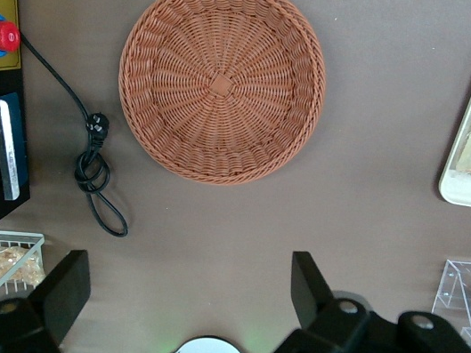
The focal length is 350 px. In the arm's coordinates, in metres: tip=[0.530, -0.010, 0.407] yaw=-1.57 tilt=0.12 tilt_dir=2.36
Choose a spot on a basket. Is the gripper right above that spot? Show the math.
Basket: at (223, 69)
Going straight down, the gripper lands at: (230, 116)
Offset right in the image ≈ -0.012 m
Offset up in the image ≈ 0.072 m
Image right, in the arm's axes = (cos(yaw), sin(yaw)) = (cos(-1.57), sin(-1.57)) = (0.001, -1.000)
Image up, in the arm's axes = (-sin(yaw), cos(yaw)) = (1.000, 0.001)
Move = offset right × image right + offset up × image up = -0.012 × (0.001, -1.000) + 0.072 × (1.000, 0.001) = (0.072, 0.012) m
Goal = tip + move = (0.530, -0.010) + (0.072, 0.012) = (0.602, 0.002) m
Distance to move = √(0.072² + 0.012²) = 0.073 m
Lined up (within 0.02 m)? 0.073 ≥ 0.02, so no
